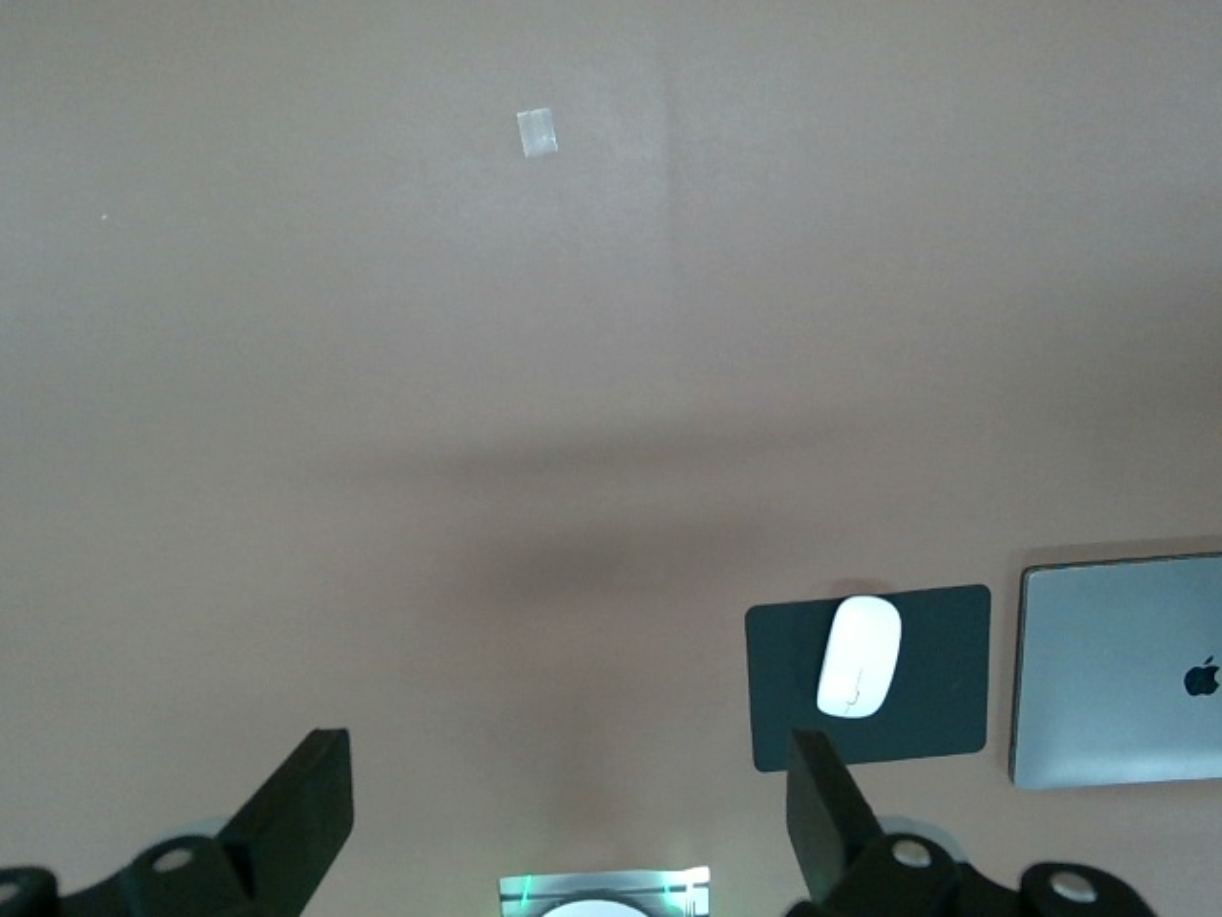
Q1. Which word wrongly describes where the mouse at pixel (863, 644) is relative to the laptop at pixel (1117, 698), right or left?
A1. right

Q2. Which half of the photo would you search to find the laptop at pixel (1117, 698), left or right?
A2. right

